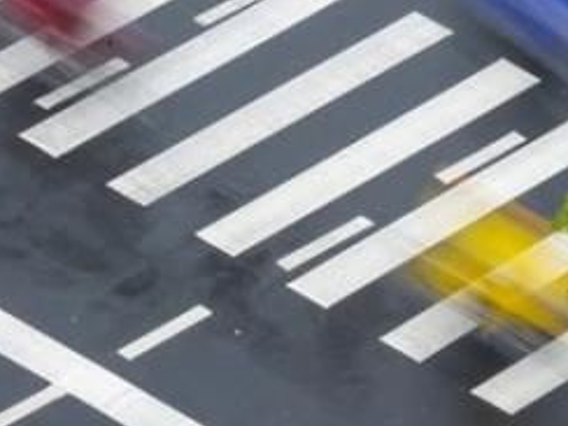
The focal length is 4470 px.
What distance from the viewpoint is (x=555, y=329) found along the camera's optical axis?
45.1 metres

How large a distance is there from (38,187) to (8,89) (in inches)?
63.1

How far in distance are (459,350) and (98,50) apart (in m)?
6.01

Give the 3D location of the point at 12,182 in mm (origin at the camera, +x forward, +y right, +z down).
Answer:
(46867, -2835, -317)

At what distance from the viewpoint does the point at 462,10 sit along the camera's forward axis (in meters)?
49.5

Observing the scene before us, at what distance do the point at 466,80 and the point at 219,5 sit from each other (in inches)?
115

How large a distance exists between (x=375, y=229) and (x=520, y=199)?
5.39 feet

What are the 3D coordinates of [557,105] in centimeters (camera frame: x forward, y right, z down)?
(4834, 296, -116)

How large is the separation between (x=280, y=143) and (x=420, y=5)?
3008 millimetres

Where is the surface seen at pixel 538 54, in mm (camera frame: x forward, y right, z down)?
(48891, 2789, -1732)

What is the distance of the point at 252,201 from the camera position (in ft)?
153

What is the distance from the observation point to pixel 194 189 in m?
46.8

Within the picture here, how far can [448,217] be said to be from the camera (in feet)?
152

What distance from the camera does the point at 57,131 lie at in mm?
47471

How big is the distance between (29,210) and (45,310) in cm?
162

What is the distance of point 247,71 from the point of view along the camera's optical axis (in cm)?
4847

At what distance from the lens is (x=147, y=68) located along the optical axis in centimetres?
4837

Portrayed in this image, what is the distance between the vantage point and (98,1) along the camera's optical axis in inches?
1925
